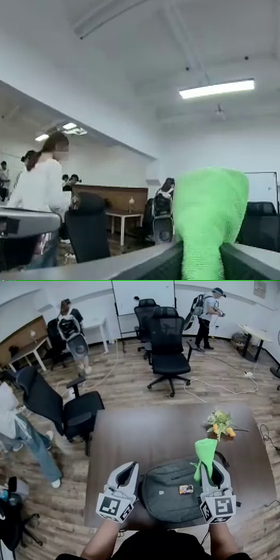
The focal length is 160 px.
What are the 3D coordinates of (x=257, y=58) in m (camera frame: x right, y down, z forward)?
(1.690, -1.381, 1.961)

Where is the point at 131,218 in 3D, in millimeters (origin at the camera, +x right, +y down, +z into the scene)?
(-316, 1915, 3812)

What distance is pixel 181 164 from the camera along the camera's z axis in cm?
362.4

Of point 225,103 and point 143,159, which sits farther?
point 143,159

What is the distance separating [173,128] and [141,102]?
1.071 meters

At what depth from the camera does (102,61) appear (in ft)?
9.196

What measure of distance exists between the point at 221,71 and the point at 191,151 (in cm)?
186.8

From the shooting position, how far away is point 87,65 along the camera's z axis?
2.577m

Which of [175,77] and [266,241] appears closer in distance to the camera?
[266,241]

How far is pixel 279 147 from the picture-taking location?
235.1 cm

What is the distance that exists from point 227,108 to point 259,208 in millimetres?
2363

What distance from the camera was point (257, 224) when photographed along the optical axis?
1.251 meters

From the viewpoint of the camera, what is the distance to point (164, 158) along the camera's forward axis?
12.979 feet

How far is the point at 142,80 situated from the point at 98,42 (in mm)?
1057

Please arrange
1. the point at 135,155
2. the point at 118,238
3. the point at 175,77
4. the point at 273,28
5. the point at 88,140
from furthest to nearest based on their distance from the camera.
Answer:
the point at 88,140 → the point at 135,155 → the point at 118,238 → the point at 175,77 → the point at 273,28

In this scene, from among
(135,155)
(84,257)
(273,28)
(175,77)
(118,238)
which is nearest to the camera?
(84,257)

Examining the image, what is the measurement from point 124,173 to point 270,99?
4.079 meters

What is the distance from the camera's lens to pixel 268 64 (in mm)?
1931

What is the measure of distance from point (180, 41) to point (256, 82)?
1506mm

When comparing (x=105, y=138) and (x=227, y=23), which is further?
(x=105, y=138)

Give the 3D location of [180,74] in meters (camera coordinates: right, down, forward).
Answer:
(0.672, -1.200, 2.813)

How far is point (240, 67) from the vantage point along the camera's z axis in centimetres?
222.6

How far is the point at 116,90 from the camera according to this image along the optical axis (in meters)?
3.047
